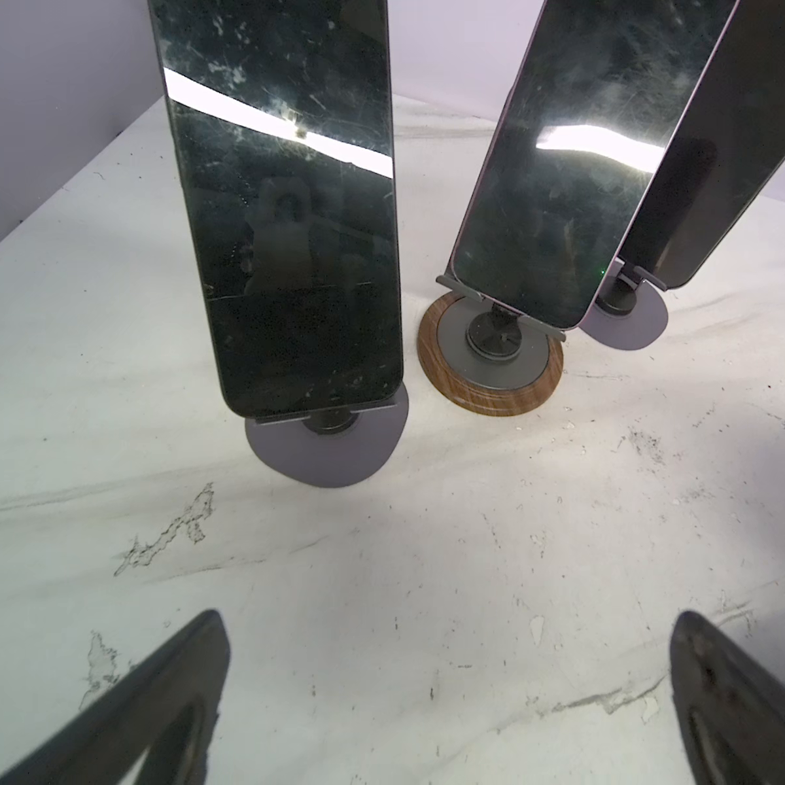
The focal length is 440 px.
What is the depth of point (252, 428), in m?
0.232
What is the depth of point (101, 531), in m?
0.196
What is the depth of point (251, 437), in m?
0.229
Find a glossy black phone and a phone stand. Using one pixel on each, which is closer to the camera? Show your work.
Glossy black phone: pixel (275, 69), depth ≈ 14.3 cm
Phone stand: pixel (331, 448), depth ≈ 23.3 cm
Depths: 14.3 < 23.3
Closer to the camera: glossy black phone
